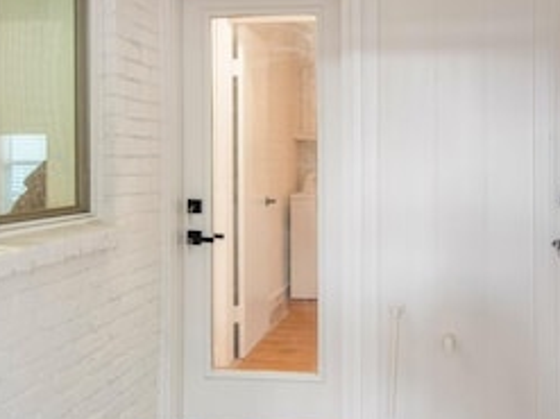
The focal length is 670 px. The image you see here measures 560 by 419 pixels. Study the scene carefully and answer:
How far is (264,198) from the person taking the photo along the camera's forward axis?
3.12m

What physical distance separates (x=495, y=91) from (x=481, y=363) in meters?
1.13

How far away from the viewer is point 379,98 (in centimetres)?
276

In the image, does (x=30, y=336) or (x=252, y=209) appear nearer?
(x=30, y=336)

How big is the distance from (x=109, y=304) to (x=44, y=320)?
432mm

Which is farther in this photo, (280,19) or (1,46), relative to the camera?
(280,19)

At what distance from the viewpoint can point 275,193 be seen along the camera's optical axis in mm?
3104

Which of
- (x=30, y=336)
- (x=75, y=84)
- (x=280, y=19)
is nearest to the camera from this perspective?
(x=30, y=336)

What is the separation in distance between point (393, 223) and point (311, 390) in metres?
0.86

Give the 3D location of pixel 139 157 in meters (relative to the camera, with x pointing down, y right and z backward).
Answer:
(-0.21, -0.55, -2.76)

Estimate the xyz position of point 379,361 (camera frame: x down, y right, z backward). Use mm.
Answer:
(648, 434, -2811)

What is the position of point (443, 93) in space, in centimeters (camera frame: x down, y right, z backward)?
(-48, 68, -270)

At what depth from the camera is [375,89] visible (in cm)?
276

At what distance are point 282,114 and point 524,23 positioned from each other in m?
1.12

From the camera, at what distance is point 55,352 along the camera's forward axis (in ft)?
7.18

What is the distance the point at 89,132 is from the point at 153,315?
2.72 ft

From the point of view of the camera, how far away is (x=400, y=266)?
278 centimetres

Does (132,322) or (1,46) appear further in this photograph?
(132,322)

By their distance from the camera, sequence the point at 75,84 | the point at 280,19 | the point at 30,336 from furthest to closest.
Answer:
the point at 280,19 > the point at 75,84 > the point at 30,336

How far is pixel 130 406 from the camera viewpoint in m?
2.74

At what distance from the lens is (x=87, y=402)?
2.40 m

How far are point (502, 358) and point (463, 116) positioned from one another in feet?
3.34

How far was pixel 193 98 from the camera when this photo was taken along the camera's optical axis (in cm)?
308
